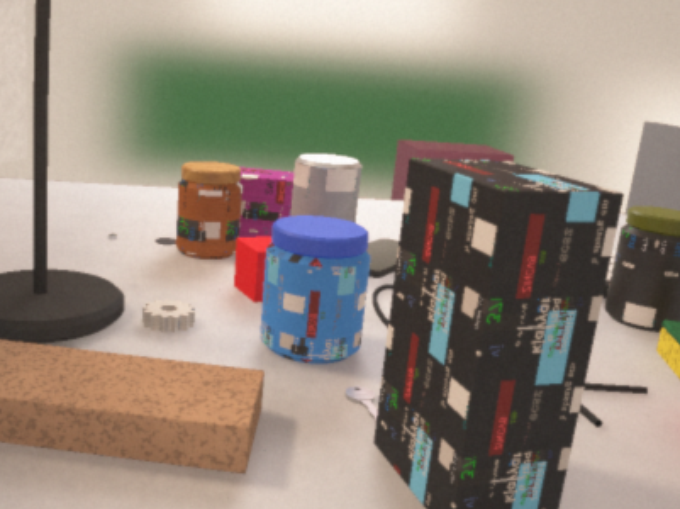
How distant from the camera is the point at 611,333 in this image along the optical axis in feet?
2.20

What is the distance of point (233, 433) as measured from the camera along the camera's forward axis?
37.8cm

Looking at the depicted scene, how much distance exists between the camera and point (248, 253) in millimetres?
651

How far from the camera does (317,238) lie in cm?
50.6

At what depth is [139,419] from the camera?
0.38m

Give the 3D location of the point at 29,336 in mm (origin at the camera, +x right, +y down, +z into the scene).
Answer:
(-226, 60, 502)

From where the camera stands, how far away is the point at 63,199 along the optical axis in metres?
0.96

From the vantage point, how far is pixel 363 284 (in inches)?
20.99

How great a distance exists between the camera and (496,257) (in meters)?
0.32

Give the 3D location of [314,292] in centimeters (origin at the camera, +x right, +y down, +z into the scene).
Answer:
(-1.9, 2.7, 51.2)

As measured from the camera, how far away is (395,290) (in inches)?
15.88

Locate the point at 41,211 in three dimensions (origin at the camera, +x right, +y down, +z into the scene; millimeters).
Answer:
(-234, -34, 540)
